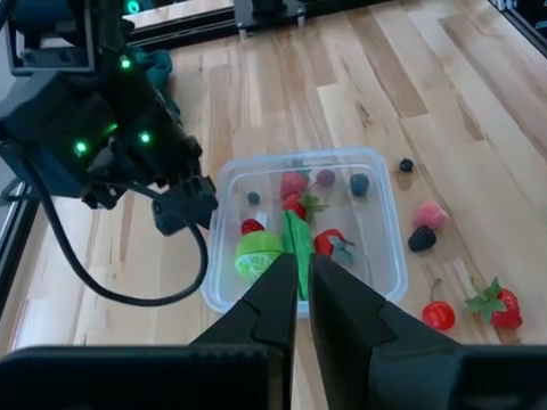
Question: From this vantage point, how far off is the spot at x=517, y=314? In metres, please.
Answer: 0.307

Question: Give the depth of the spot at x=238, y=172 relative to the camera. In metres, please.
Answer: 0.450

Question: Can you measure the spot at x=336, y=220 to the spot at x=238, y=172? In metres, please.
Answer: 0.131

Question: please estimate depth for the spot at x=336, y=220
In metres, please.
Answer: 0.417

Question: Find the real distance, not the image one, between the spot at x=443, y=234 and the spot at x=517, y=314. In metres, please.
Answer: 0.103

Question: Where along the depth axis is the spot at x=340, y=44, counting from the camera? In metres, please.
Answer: 0.634

